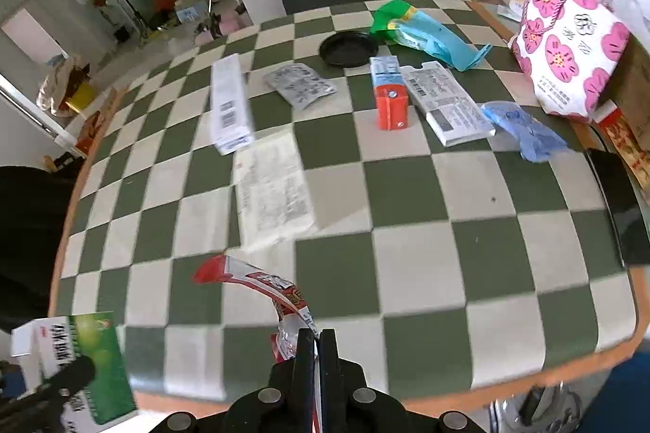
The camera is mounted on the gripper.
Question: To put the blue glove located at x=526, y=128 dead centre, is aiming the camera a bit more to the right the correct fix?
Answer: yes

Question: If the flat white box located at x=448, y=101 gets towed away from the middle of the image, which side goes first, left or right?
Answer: right

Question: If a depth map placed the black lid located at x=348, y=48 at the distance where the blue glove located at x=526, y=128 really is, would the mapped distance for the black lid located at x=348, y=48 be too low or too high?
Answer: too low

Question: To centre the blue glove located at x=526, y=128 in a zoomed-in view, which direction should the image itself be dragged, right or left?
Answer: left

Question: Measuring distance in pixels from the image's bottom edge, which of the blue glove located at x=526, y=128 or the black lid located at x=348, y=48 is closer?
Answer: the blue glove

